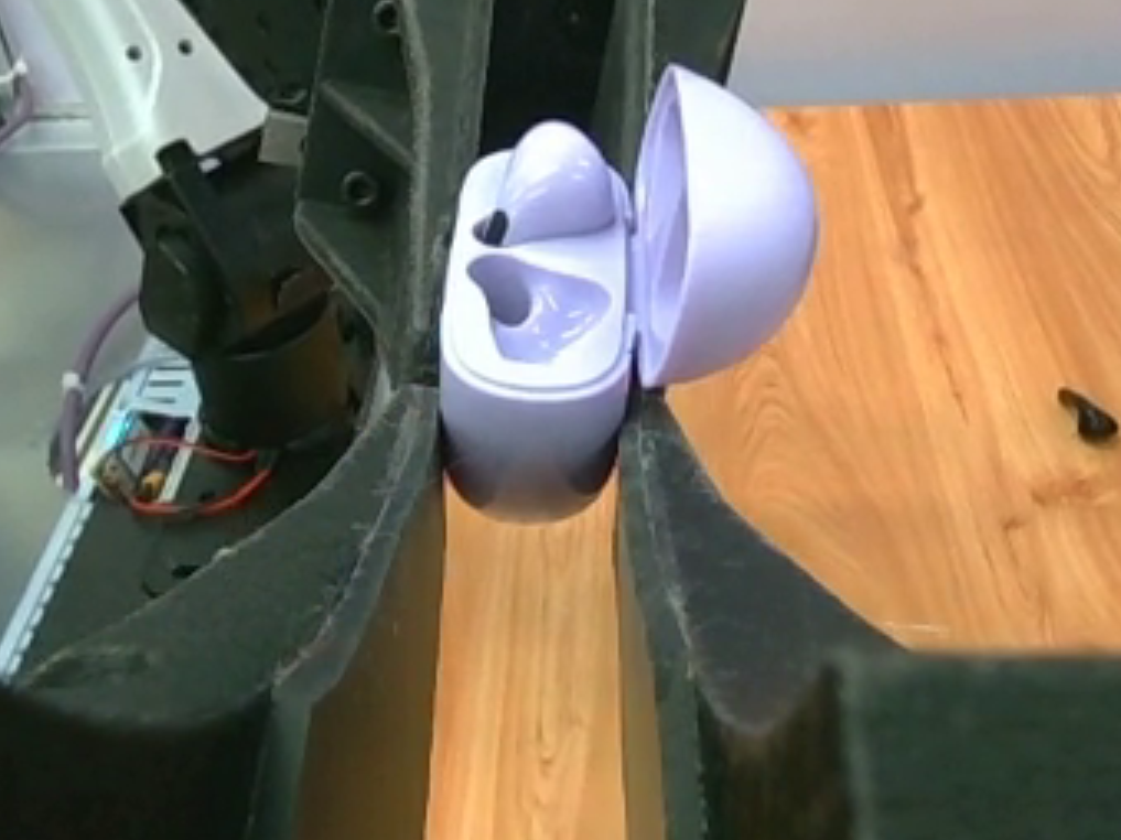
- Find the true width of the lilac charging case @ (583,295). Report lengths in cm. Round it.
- Around 5 cm across.
